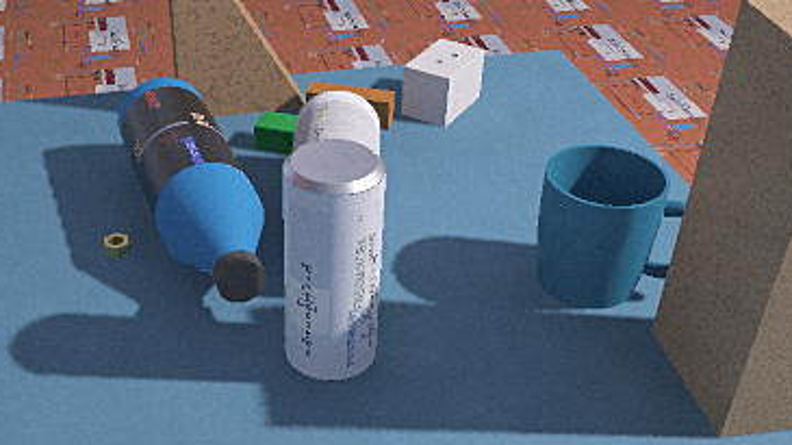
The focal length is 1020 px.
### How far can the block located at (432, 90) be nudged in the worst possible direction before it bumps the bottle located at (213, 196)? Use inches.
7

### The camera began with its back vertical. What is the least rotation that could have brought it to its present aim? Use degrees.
34

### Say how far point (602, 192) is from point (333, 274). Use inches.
9

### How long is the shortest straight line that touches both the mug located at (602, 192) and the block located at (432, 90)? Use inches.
7

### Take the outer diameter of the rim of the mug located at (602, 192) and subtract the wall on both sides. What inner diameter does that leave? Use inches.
3

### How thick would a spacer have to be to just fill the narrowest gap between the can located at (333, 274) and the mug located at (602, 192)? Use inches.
5

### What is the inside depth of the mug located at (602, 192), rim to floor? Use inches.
3

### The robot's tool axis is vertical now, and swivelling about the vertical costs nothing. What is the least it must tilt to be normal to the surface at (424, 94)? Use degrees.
90

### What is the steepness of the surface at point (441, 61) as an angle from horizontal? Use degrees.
0

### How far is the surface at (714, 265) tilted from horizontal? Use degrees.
90

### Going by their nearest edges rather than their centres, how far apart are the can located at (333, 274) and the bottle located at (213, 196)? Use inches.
1

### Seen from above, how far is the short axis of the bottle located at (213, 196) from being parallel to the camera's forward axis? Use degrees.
67

